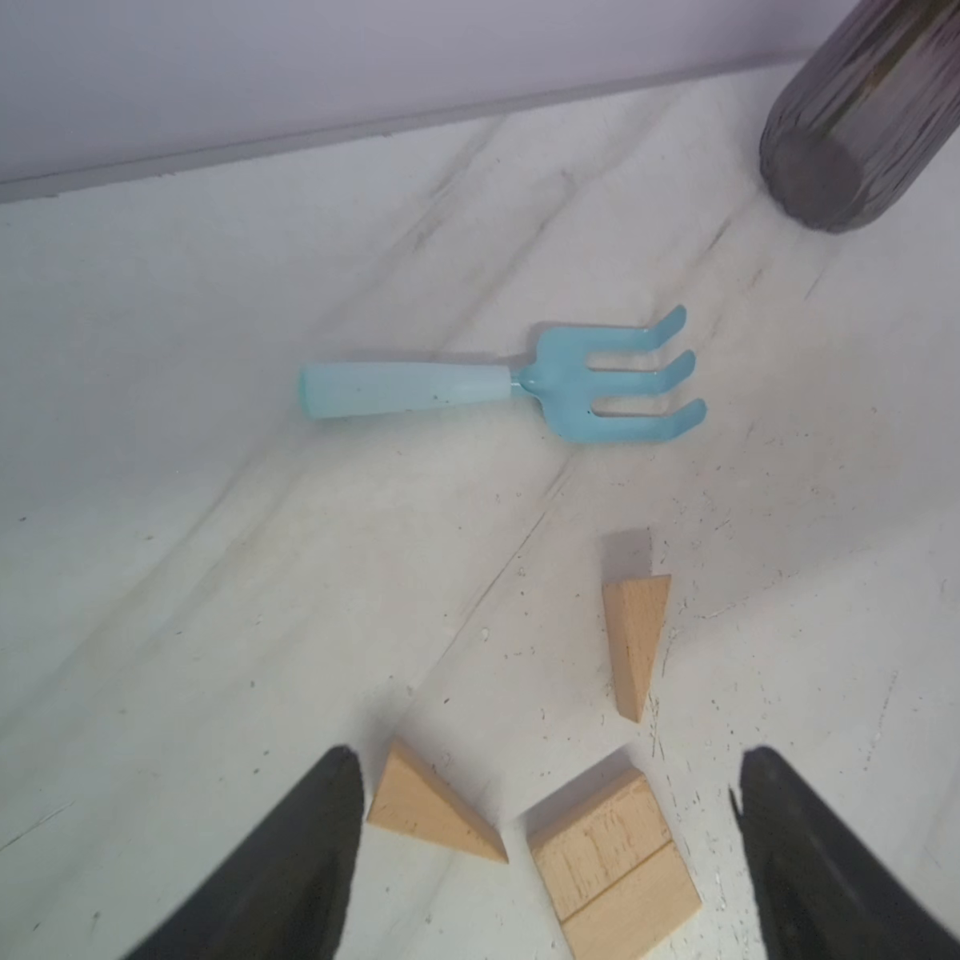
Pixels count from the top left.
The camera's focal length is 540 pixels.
Input: In the image seen by the wrist camera, must the arm shift upward or downward to aim at the square hub at pixel (x=612, y=858)?
Output: Head down to aim at the square hub at pixel (x=612, y=858).
Input: How much does the wrist need to advance for the fingertips to be even with the square hub at pixel (x=612, y=858)?
Output: Something like 7.8 cm.
Input: How much does the wrist need to advance for the fingertips to be even with the light-blue toy rake at pixel (x=508, y=386)?
Output: Approx. 20.7 cm.
Input: is the square hub at pixel (x=612, y=858) on the gripper's right side
Output: Yes
